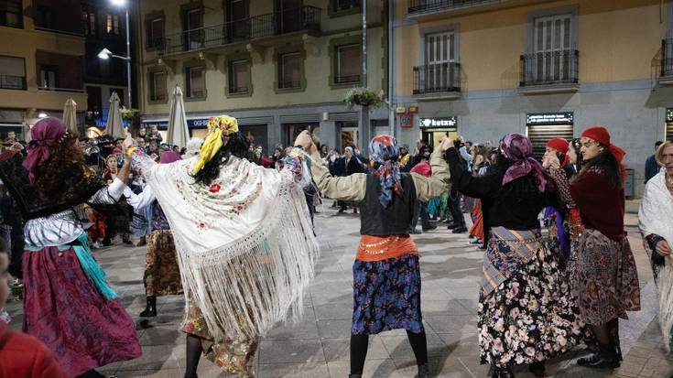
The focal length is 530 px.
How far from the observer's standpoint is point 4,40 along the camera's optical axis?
84.0 ft

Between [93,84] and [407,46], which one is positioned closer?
[407,46]

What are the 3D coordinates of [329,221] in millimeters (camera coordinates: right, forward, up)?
(-168, 12273, -736)

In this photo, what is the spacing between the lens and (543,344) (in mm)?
3822

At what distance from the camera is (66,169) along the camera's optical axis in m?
3.60

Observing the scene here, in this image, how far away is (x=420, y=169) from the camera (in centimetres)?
396

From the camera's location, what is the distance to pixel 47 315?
3496 mm

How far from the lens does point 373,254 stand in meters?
3.69

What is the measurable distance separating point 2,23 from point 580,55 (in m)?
25.9

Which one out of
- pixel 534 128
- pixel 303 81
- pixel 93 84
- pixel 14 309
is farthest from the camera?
pixel 93 84

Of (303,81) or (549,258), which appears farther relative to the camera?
(303,81)

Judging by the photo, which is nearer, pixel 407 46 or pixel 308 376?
pixel 308 376

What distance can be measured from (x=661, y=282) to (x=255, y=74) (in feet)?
71.8

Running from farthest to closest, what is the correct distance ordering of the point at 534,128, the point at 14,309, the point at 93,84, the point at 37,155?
the point at 93,84 → the point at 534,128 → the point at 14,309 → the point at 37,155

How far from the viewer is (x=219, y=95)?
25672 mm

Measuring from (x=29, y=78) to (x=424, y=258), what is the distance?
25645mm

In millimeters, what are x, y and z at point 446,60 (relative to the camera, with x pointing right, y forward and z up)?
(4086, 19859, 4766)

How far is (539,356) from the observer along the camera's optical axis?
381 cm

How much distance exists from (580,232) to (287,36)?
19968 mm

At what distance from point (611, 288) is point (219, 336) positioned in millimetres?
2975

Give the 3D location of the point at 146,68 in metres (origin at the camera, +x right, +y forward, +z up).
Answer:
(-10.17, 28.66, 6.48)

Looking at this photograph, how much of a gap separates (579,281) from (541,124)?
15.1 m

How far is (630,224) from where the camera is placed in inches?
452
